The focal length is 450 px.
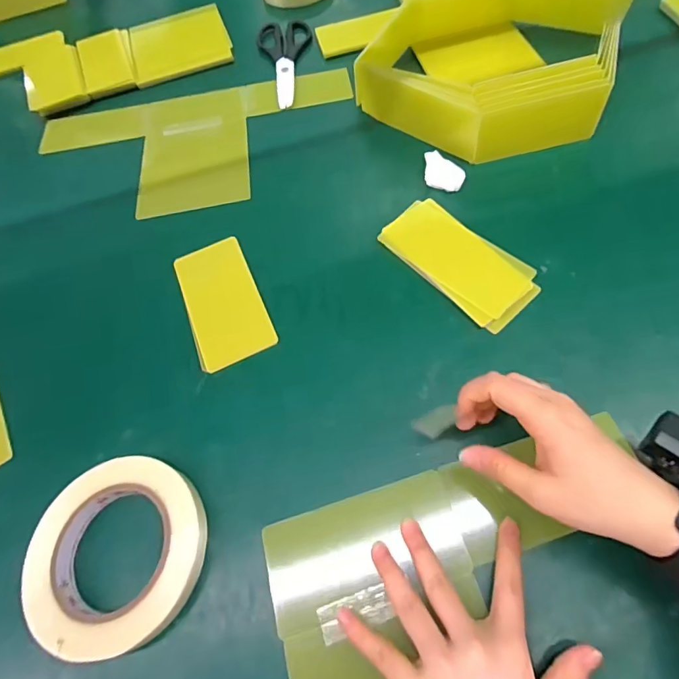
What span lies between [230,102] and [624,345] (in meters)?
0.53

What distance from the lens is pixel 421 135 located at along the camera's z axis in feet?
1.63

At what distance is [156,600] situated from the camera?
1.089 ft

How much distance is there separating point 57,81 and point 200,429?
1.785 ft

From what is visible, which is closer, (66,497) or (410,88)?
(66,497)

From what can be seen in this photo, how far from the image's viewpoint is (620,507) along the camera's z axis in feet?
0.89

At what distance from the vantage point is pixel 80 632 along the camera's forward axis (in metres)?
0.33

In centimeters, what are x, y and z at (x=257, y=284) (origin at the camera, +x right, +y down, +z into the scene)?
(-8.1, -5.8, 44.5)

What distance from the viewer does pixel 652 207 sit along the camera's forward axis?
44.0cm

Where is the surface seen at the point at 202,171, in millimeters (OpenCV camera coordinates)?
(-165, -206, 524)

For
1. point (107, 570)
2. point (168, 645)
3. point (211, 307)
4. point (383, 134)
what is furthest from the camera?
point (383, 134)

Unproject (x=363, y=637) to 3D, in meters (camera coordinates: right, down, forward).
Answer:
(0.015, 0.174, 0.300)

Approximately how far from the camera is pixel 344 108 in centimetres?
54.5

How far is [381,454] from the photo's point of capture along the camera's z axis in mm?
376

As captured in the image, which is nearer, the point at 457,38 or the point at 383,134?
the point at 383,134

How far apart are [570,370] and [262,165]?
391mm

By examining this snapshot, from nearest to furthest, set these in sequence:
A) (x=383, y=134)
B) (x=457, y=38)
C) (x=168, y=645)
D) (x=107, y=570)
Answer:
(x=168, y=645)
(x=107, y=570)
(x=383, y=134)
(x=457, y=38)

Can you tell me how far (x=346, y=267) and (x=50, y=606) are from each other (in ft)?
1.11

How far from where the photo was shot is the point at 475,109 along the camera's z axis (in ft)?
1.41

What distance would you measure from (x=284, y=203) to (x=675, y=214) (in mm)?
402

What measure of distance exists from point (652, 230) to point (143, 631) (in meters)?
0.54

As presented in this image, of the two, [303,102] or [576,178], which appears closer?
[576,178]

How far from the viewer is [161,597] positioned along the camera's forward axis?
0.33 metres
